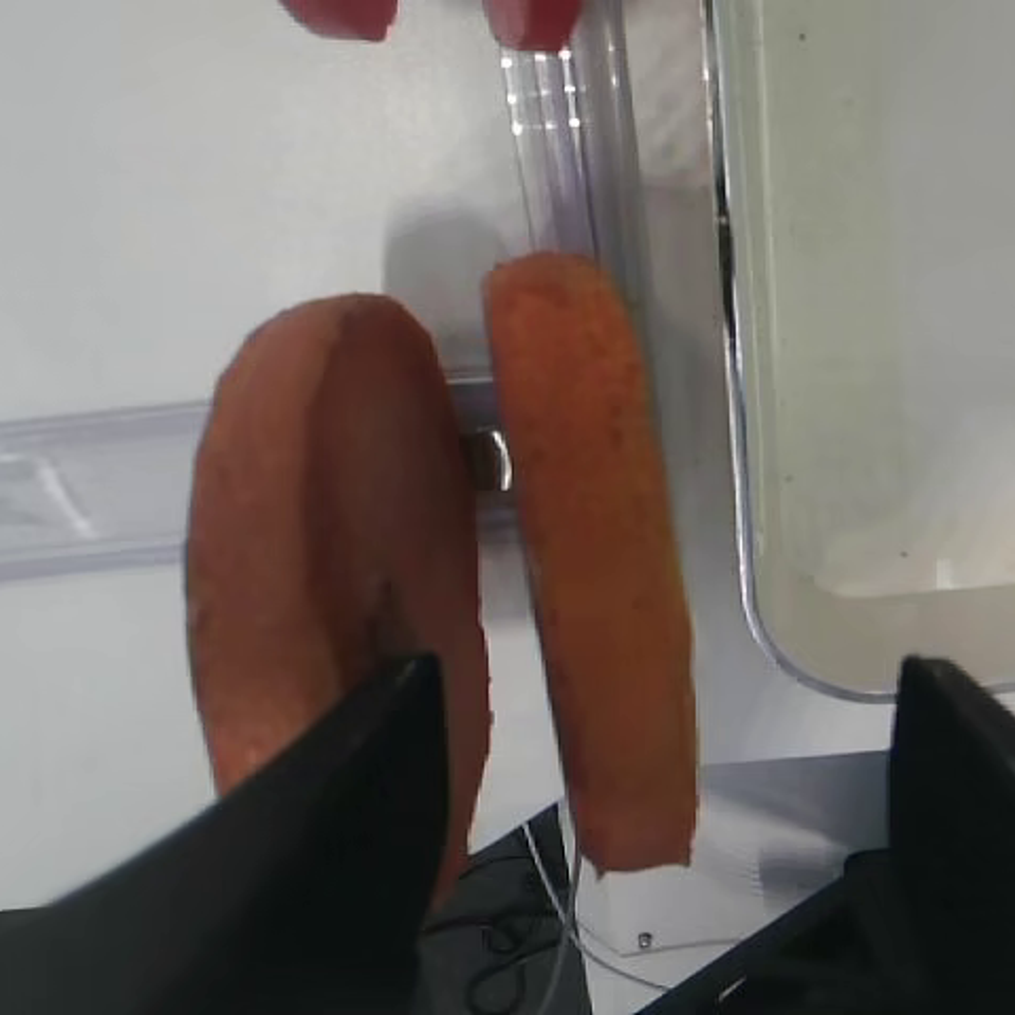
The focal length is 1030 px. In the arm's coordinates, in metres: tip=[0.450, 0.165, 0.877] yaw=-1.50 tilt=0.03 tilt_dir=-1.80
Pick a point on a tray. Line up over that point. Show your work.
Tray: at (753, 527)
Spot straight below the gripper: (672, 694)
Error right in the image ~ 0.021 m
Error up in the image ~ -0.019 m, after correcting for the viewing angle (in raw pixels, the point is above the landing spot)
Image right, in the arm's axes = (cos(yaw), sin(yaw)) = (cos(-1.50), sin(-1.50)) = (0.071, -0.997)
Image up, in the arm's axes = (-sin(yaw), cos(yaw)) = (0.997, 0.071)
Move = error right * image right + error up * image up = 0.021 * (0.071, -0.997) + (-0.019) * (0.997, 0.071) = (-0.017, -0.022) m
New position = tip + move = (0.450, 0.165) + (-0.017, -0.022) = (0.433, 0.143) m
Length of the move = sqrt((-0.017)**2 + (-0.022)**2) = 0.028 m
Lined up to begin with (within 0.02 m)? 0.028 >= 0.02, so no
